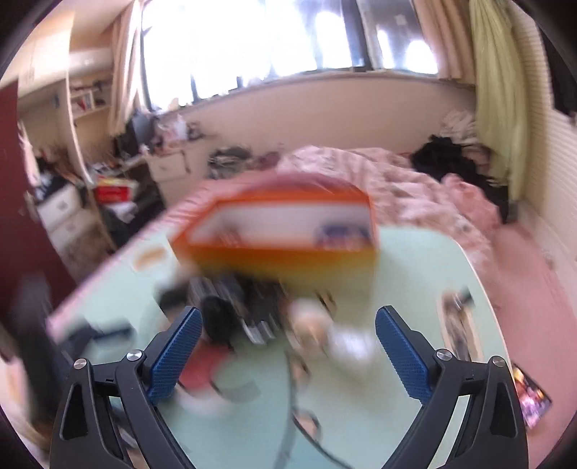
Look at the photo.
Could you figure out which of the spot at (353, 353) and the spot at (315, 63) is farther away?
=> The spot at (315, 63).
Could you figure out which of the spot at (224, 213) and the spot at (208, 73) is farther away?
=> The spot at (208, 73).
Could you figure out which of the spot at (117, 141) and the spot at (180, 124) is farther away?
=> The spot at (117, 141).
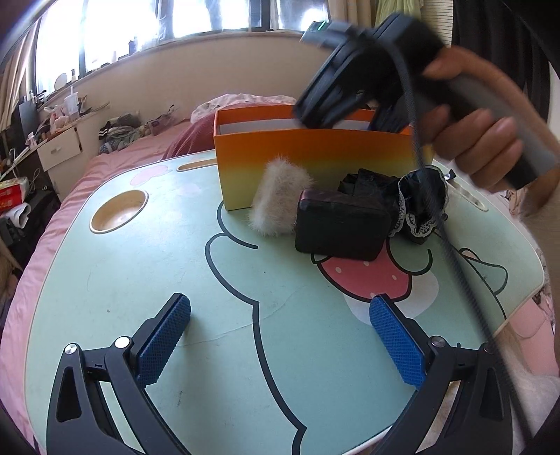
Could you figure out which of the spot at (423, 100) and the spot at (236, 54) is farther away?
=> The spot at (236, 54).
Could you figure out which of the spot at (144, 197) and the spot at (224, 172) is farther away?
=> The spot at (144, 197).
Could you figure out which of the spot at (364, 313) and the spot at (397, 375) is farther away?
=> The spot at (364, 313).
